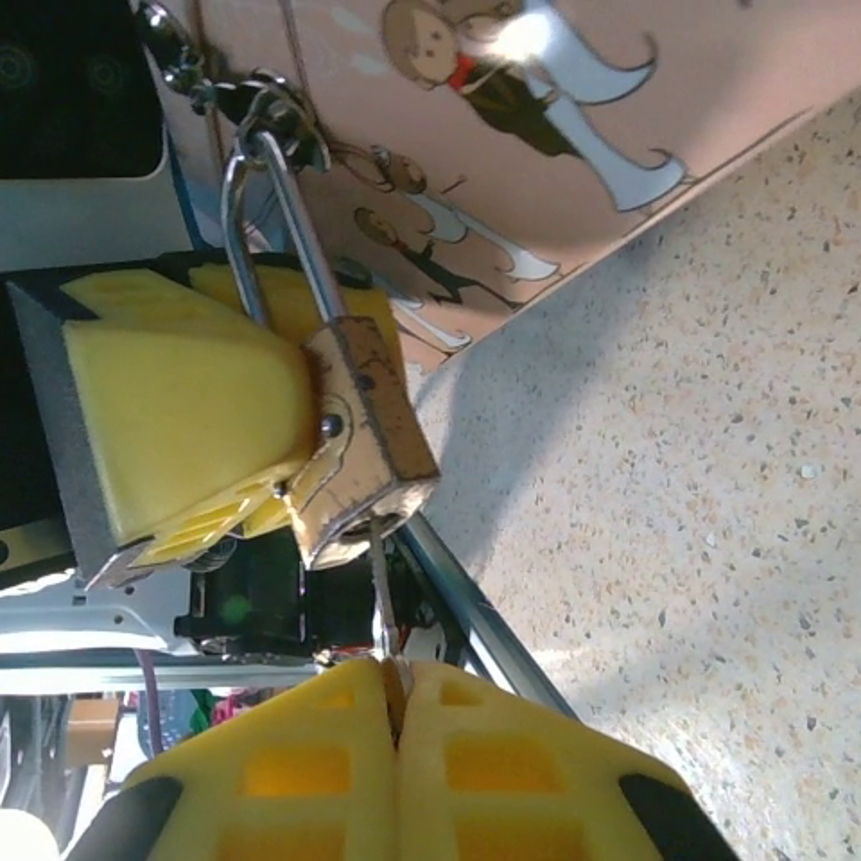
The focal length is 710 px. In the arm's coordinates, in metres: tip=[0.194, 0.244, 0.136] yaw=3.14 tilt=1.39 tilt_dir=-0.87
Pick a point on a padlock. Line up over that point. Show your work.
Padlock: at (357, 422)
Where the gripper would land: right of the image
Error right in the image ≈ 0.015 m (measured parallel to the ground, though from here the point appears left of the landing spot)
Error up in the image ≈ 0.033 m
Image right, in the arm's axes = (cos(yaw), sin(yaw)) = (cos(3.14), sin(3.14)) = (-1.000, 0.002)
Image up, in the arm's axes = (-sin(yaw), cos(yaw)) = (-0.002, -1.000)
Move = error right · image right + error up · image up = 0.015 · (-1.000, 0.002) + 0.033 · (-0.002, -1.000) = (-0.015, -0.033) m
Target = tip + move = (0.194, 0.244) + (-0.015, -0.033) = (0.179, 0.211) m
Length of the move = √((-0.015)² + (-0.033)²) = 0.036 m
Lined up already (within 0.02 m)? 0.036 ≥ 0.02, so no
